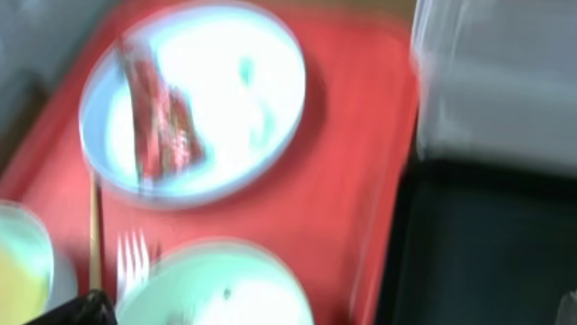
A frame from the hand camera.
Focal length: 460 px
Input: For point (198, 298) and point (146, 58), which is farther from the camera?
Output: point (146, 58)
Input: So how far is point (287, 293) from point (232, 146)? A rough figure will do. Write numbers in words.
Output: one hundred twenty-eight millimetres
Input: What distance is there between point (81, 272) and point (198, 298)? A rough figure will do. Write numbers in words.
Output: ninety-eight millimetres
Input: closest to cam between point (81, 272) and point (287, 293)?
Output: point (287, 293)
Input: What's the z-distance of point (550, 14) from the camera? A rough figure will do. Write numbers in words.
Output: three hundred fifty-seven millimetres
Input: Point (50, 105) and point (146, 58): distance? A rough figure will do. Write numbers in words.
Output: eighty-nine millimetres
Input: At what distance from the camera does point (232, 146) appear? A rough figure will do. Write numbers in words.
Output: three hundred sixty-one millimetres
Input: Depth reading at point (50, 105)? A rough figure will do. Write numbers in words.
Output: four hundred nine millimetres
